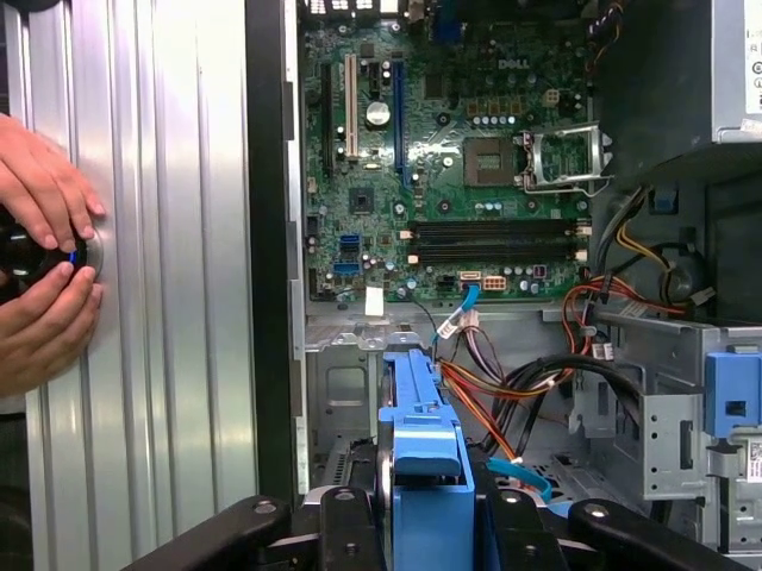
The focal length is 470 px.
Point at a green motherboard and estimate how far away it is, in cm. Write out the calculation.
Pixel: (430, 163)
Opposite edges: (445, 43), (445, 299)
Span in the image = 299 - 43 = 256 px
Actual span ≈ 22.1 cm
Depth = focal length * actual span / span in the image = 470 * 22.1 / 256 = 40.6 cm
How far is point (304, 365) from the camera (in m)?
0.264
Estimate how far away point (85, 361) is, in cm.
43.7
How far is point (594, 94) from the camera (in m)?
0.400
